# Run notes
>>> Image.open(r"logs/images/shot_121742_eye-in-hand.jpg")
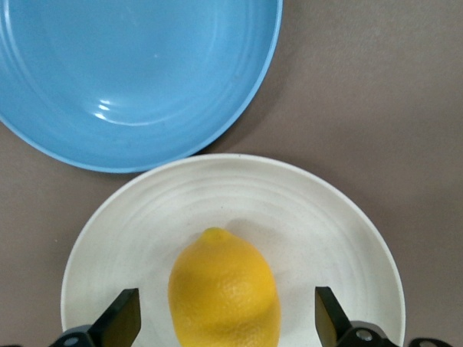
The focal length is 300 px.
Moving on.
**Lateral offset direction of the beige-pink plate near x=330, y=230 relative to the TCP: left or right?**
Right

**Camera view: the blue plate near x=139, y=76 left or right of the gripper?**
Left

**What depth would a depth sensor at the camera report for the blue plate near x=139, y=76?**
19.5 cm

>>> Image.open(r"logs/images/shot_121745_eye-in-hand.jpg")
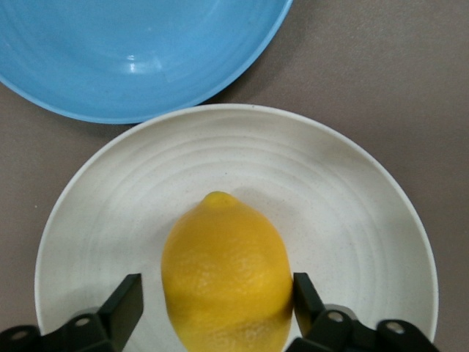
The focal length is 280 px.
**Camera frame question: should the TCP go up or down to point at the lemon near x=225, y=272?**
Up

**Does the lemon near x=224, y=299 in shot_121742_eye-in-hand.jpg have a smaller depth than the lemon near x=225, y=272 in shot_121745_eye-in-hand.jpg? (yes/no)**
No

